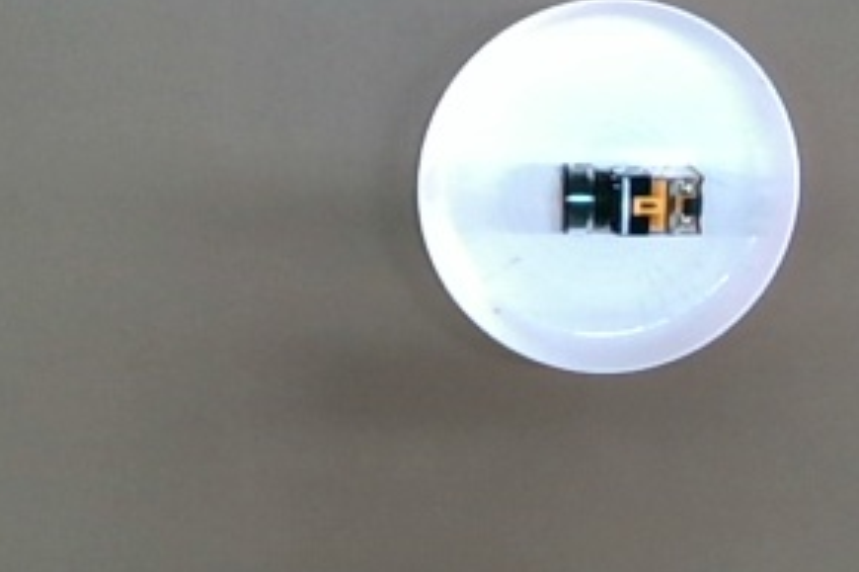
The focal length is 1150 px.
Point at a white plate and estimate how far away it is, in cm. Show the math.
Pixel: (593, 81)
Edge pixels: (419, 185), (798, 185)
Span in pixels = 798 - 419 = 379 px
Physical span: about 18.5 cm
Depth = focal length * physical span / span in pixels = 1150 * 18.5 / 379 = 56.1 cm
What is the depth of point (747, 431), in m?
0.598
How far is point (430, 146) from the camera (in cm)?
55.5
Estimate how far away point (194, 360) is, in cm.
59.2
